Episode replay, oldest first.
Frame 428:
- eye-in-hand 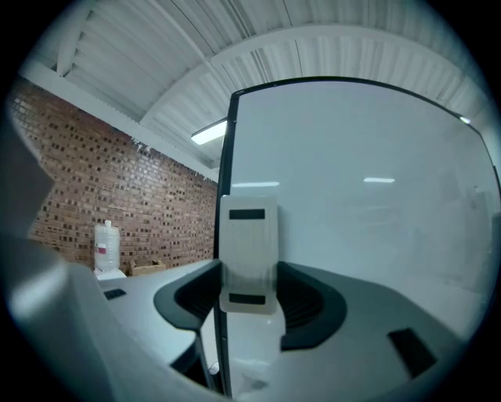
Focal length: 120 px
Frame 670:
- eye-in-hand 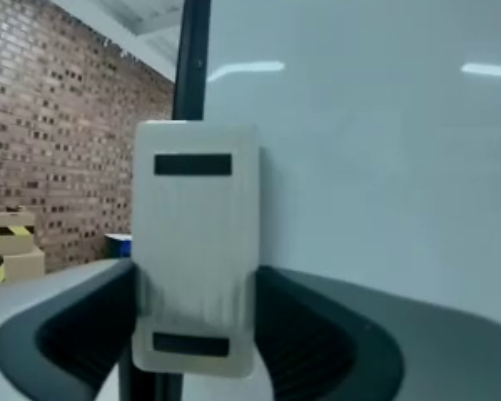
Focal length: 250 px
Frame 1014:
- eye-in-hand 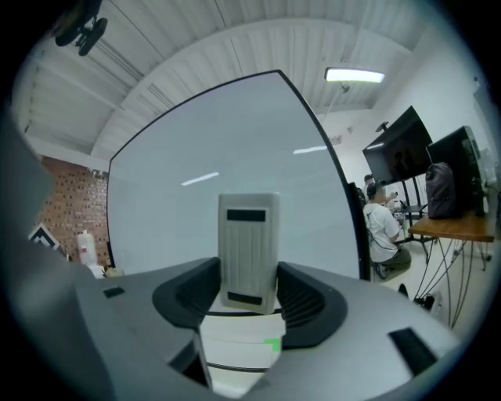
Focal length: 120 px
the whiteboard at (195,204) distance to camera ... 348 millimeters
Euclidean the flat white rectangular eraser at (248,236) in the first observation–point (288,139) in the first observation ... 140 millimeters
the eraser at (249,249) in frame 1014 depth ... 89 millimeters
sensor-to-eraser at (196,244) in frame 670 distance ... 97 millimeters
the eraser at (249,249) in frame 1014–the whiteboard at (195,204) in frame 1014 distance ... 307 millimeters
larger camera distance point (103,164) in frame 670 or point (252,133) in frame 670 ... point (103,164) in frame 670
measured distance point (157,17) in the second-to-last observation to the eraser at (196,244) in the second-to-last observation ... 2916 millimeters
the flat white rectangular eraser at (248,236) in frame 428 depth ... 94 millimeters
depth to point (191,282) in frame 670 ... 99 millimeters
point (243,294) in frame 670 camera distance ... 101 millimeters
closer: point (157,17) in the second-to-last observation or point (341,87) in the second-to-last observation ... point (341,87) in the second-to-last observation
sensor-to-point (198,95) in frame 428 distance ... 1126 millimeters
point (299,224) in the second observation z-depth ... 127 millimeters
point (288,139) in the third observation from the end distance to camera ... 151 millimeters
